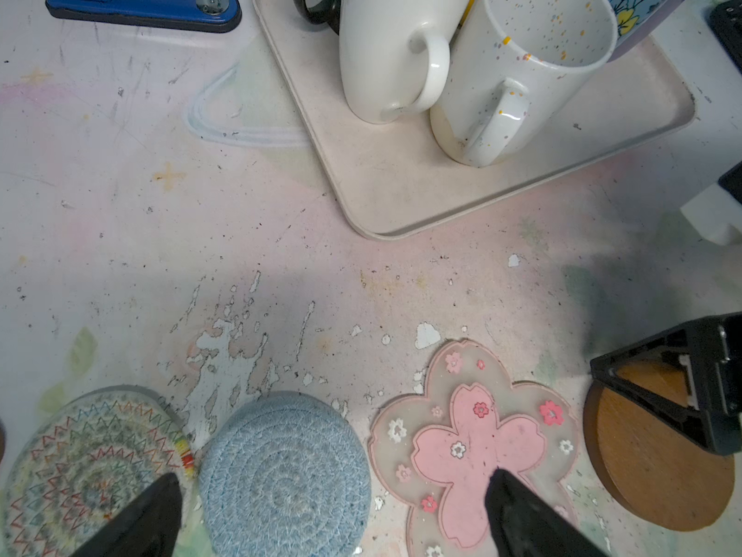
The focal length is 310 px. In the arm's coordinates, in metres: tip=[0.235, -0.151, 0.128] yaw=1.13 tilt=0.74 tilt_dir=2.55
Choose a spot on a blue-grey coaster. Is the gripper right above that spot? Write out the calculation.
Blue-grey coaster: pixel (284, 476)
Going straight down, the gripper lands at: (305, 432)
Offset right in the picture ≈ -0.014 m
Offset up in the picture ≈ -0.025 m
Picture right, in the arm's axes = (cos(yaw), sin(yaw)) = (cos(1.13), sin(1.13)) = (0.427, 0.904)
Picture up, in the arm's axes = (-sin(yaw), cos(yaw)) = (-0.904, 0.427)
Move = offset right × picture right + offset up × picture up = -0.014 × (0.427, 0.904) + (-0.025) × (-0.904, 0.427) = (0.017, -0.023) m
Target = tip + move = (0.235, -0.151) + (0.017, -0.023) = (0.252, -0.174) m
Length of the move = √(0.017² + (-0.023)²) = 0.029 m
Lined up (within 0.02 m)? 0.029 ≥ 0.02, so no
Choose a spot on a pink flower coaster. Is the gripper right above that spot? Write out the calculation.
Pink flower coaster: pixel (481, 424)
Going straight down, the gripper lands at: (305, 432)
Offset right in the picture ≈ 0.127 m
Offset up in the picture ≈ 0.002 m
Picture right, in the arm's axes = (cos(yaw), sin(yaw)) = (cos(1.13), sin(1.13)) = (0.427, 0.904)
Picture up, in the arm's axes = (-sin(yaw), cos(yaw)) = (-0.904, 0.427)
Move = offset right × picture right + offset up × picture up = 0.127 × (0.427, 0.904) + 0.002 × (-0.904, 0.427) = (0.052, 0.116) m
Target = tip + move = (0.235, -0.151) + (0.052, 0.116) = (0.287, -0.035) m
Length of the move = √(0.052² + 0.116²) = 0.127 m
Lined up (within 0.02 m)? 0.127 ≥ 0.02, so no
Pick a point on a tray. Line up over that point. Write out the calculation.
Tray: pixel (404, 188)
Going straight down, the gripper lands at: (305, 432)
Offset right in the picture ≈ 0.079 m
Offset up in the picture ≈ 0.177 m
Picture right, in the arm's axes = (cos(yaw), sin(yaw)) = (cos(1.13), sin(1.13)) = (0.427, 0.904)
Picture up, in the arm's axes = (-sin(yaw), cos(yaw)) = (-0.904, 0.427)
Move = offset right × picture right + offset up × picture up = 0.079 × (0.427, 0.904) + 0.177 × (-0.904, 0.427) = (-0.126, 0.147) m
Target = tip + move = (0.235, -0.151) + (-0.126, 0.147) = (0.109, -0.004) m
Length of the move = √((-0.126)² + 0.147²) = 0.194 m
Already lined up (within 0.02 m)? 0.194 ≥ 0.02, so no
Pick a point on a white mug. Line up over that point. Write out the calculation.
White mug: pixel (395, 33)
Going straight down, the gripper lands at: (305, 432)
Offset right in the picture ≈ 0.046 m
Offset up in the picture ≈ 0.224 m
Picture right, in the arm's axes = (cos(yaw), sin(yaw)) = (cos(1.13), sin(1.13)) = (0.427, 0.904)
Picture up, in the arm's axes = (-sin(yaw), cos(yaw)) = (-0.904, 0.427)
Move = offset right × picture right + offset up × picture up = 0.046 × (0.427, 0.904) + 0.224 × (-0.904, 0.427) = (-0.183, 0.137) m
Target = tip + move = (0.235, -0.151) + (-0.183, 0.137) = (0.052, -0.014) m
Length of the move = √((-0.183)² + 0.137²) = 0.229 m
Already lined up (within 0.02 m)? 0.229 ≥ 0.02, so no
